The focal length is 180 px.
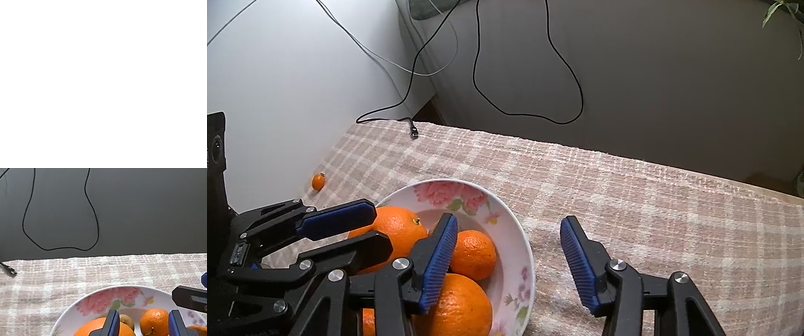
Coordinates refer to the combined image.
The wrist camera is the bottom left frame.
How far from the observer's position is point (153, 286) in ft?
0.816

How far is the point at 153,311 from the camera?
17.1 cm

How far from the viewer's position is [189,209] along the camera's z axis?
1.835ft

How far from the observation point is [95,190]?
481mm

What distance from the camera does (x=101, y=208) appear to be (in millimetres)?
522

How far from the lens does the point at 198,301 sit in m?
0.117

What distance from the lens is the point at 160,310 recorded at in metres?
0.170

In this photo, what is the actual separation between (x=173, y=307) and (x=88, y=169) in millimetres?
392

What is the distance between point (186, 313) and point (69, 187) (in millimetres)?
419

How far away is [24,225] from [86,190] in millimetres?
213

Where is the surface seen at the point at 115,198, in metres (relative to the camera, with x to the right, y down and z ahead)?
(0.031, -0.157, 0.504)

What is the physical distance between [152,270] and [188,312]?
0.344ft

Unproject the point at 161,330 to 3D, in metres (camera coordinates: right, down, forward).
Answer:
(0.054, 0.077, 0.157)

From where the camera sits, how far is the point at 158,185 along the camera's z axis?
49.1cm

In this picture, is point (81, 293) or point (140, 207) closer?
point (81, 293)

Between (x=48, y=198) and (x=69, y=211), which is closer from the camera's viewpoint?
(x=48, y=198)

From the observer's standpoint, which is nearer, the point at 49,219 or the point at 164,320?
the point at 164,320

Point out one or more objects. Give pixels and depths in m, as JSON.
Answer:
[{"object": "floral plate", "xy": [101, 301], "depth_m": 0.193}]
